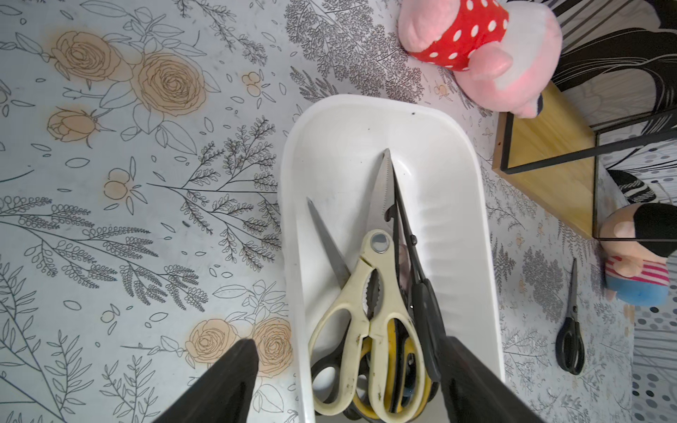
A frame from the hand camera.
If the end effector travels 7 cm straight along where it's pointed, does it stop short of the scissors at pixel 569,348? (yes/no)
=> yes
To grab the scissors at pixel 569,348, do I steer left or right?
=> right
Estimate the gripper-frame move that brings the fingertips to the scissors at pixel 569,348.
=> 33.3 cm right; 23.6 cm down; 16.4 cm forward
